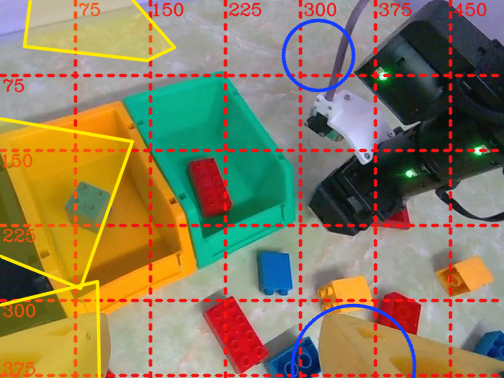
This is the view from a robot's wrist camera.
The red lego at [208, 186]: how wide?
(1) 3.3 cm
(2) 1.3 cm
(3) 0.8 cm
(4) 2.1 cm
(1) 3.3 cm

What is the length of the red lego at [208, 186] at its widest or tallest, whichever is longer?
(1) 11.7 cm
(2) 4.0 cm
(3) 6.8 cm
(3) 6.8 cm

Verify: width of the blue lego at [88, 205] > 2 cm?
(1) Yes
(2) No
(1) Yes

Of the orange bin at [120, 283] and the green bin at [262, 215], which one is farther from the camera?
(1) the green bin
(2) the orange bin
(1) the green bin

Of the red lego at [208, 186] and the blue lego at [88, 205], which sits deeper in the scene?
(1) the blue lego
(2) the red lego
(2) the red lego

